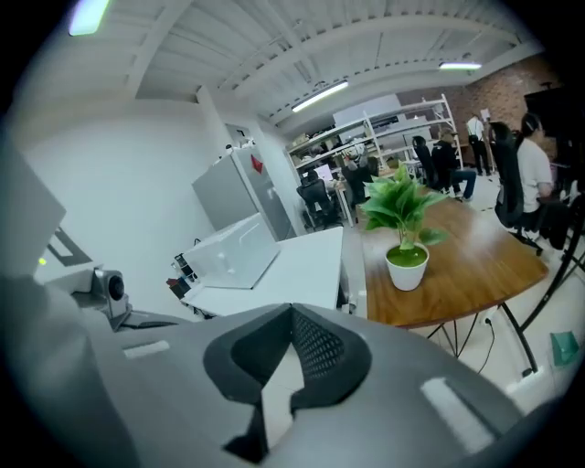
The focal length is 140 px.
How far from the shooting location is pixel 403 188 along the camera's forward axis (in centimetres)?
21.7

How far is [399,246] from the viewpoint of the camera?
12.51 inches
